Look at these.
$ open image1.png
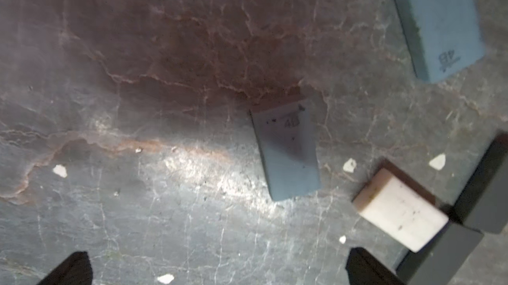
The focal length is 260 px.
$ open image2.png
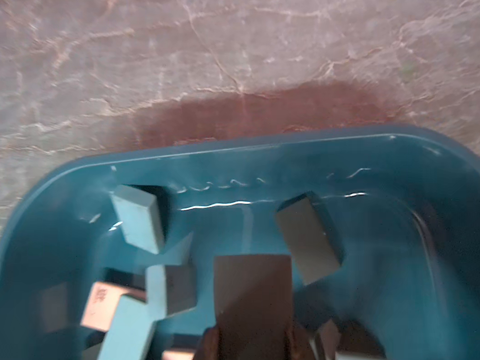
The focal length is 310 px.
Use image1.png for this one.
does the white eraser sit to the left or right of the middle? right
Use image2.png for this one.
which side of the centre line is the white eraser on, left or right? left
